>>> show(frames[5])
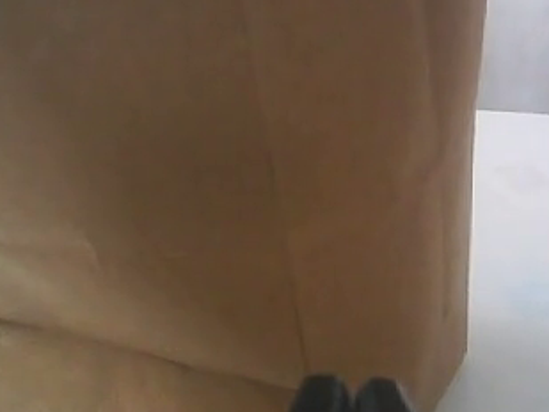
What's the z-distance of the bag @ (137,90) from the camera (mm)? 270 millimetres.
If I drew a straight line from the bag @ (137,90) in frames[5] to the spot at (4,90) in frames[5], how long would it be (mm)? 52 millimetres.
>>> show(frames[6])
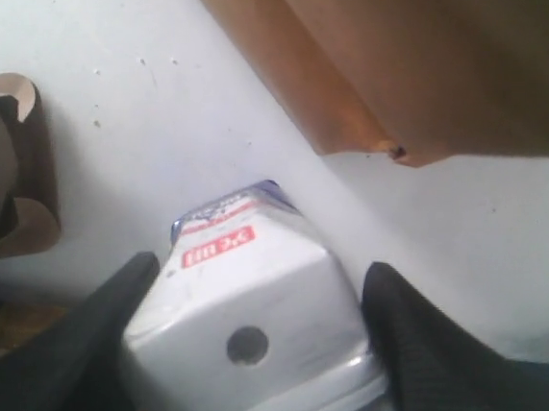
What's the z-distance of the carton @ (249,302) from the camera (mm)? 85 millimetres.
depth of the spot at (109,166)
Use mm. 182 millimetres.
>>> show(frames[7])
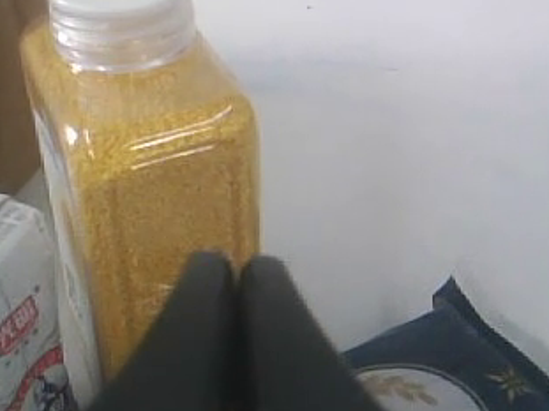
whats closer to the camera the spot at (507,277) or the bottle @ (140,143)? The bottle @ (140,143).
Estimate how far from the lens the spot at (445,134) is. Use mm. 432 millimetres.
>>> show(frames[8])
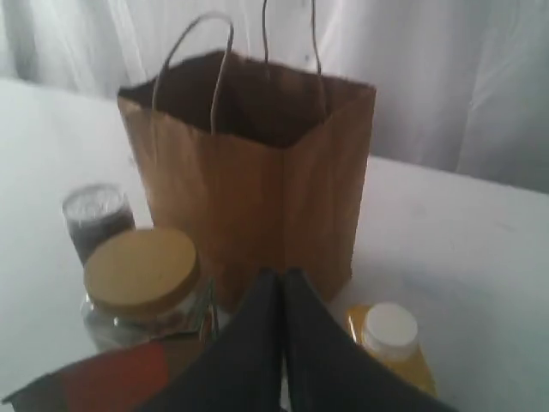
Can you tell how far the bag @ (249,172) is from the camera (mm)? 336 millimetres.
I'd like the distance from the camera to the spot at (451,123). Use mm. 780 millimetres.
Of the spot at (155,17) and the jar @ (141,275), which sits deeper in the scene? The spot at (155,17).
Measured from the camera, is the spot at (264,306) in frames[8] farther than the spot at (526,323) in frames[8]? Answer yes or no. No.
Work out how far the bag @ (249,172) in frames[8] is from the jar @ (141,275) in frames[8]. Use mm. 124 millimetres.
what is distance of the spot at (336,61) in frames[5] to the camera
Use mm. 260 millimetres.
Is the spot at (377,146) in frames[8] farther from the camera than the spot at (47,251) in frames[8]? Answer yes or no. Yes.
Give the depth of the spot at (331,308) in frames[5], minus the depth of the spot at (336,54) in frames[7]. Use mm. -196 millimetres.
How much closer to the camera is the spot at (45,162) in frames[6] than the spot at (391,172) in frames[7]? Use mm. 244 millimetres.
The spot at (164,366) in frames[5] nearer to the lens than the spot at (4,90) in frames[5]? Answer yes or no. No.
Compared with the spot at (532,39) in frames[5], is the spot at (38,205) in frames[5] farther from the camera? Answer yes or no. No.
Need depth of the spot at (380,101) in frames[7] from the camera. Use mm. 459 millimetres.
